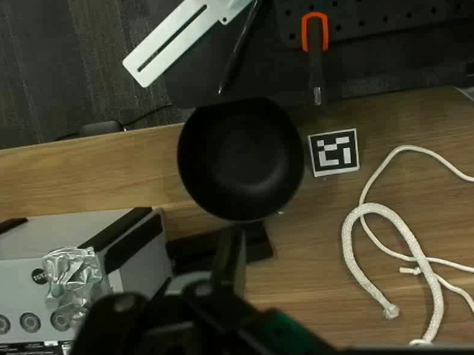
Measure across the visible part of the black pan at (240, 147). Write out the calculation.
Physical span ≈ 16.8 cm
Edges: (178, 172), (302, 152)
Apparent span = sqrt((302 - 178)^2 + (172 - 152)^2) = 126 px
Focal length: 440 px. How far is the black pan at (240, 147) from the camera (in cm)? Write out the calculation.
Depth = focal length * physical span / apparent span = 440 * 16.8 / 126 = 58.7 cm
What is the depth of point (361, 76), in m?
0.505
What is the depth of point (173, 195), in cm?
66.8
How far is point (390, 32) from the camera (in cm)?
48.8
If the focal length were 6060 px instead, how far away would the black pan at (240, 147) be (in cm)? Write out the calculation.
Depth = focal length * physical span / apparent span = 6060 * 16.8 / 126 = 808.0 cm
